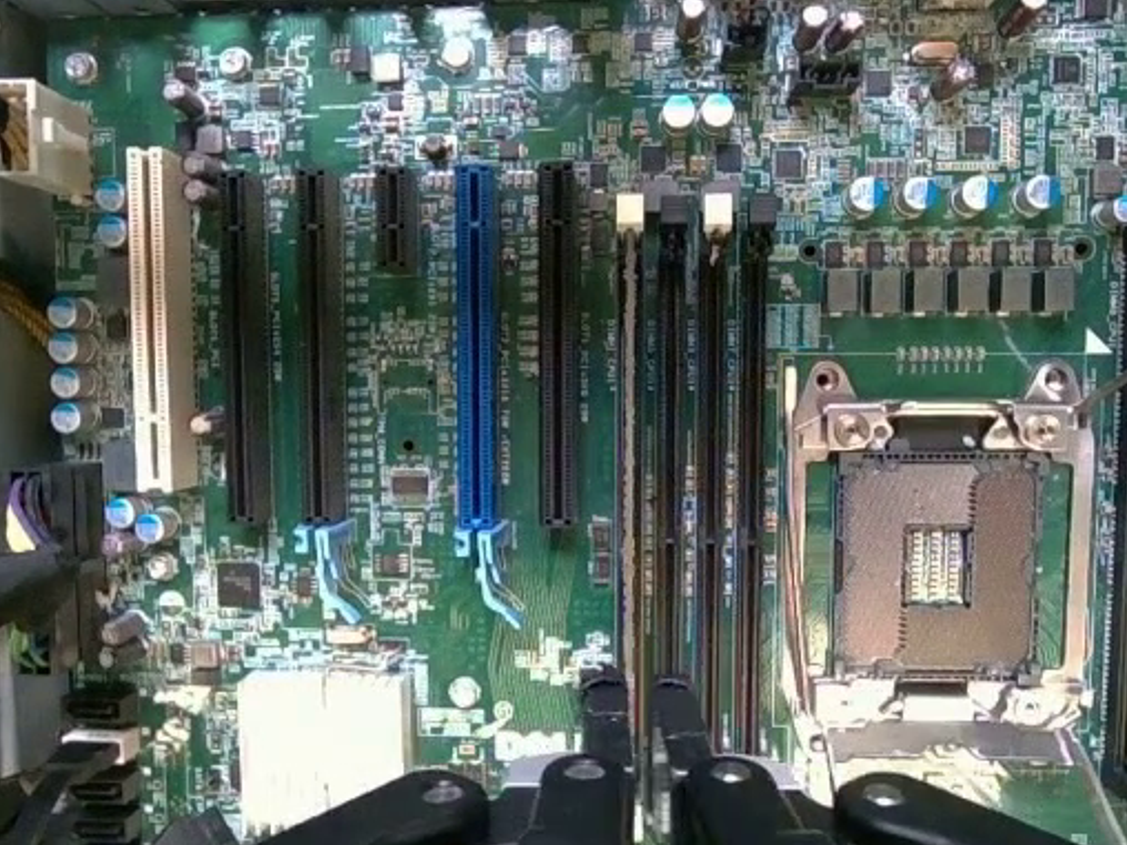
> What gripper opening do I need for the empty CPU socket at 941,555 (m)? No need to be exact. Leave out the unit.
0.05
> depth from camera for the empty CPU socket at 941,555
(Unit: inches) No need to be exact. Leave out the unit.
9
